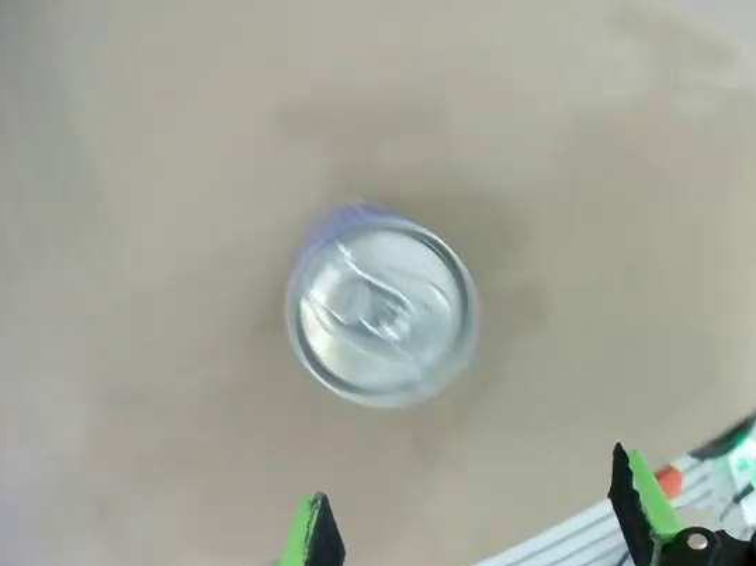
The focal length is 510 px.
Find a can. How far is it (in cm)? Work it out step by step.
Location: (381, 295)
Endpoints: (295, 268), (470, 355)
Apparent size = √((470 − 295)² + (355 − 268)²) = 195 px
Actual size ≈ 5.6 cm
Distance = focal length × actual size / apparent size = 510 × 5.6 / 195 = 14.6 cm
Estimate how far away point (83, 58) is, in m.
0.188
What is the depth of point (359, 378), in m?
0.144
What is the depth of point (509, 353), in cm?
30.1
